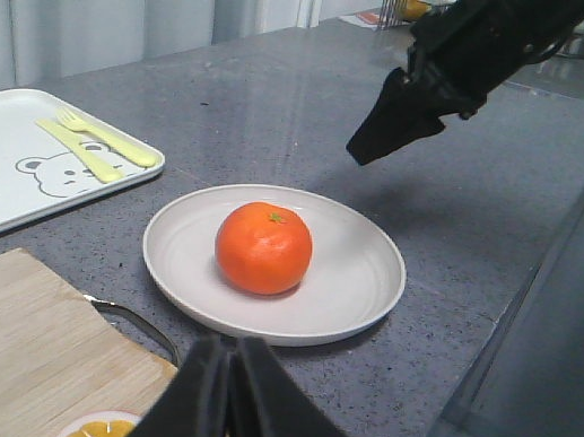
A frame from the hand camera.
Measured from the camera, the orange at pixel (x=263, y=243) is 386 mm away.
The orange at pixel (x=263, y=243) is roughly 69 mm across.
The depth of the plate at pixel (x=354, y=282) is 434 mm.
